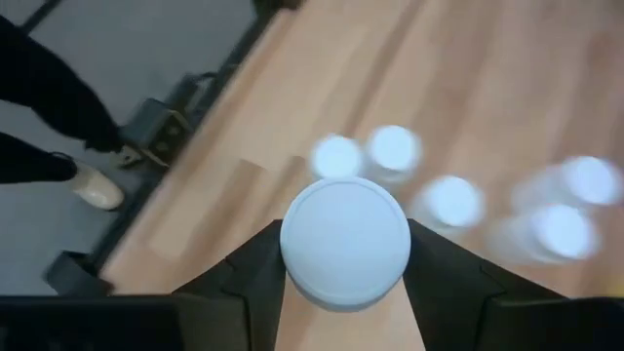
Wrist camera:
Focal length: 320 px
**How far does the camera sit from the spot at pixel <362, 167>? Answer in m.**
Depth: 0.226 m.

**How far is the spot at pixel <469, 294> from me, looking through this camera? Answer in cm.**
The camera is 6.4 cm from the spot at pixel <469, 294>.

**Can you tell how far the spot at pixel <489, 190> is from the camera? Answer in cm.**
Depth: 28.9 cm.

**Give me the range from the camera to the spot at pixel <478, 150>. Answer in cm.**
Estimated at 30.2 cm.

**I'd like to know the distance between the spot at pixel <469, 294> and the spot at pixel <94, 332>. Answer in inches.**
Just about 2.5 in.

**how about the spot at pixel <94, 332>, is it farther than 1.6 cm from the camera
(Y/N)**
Y.

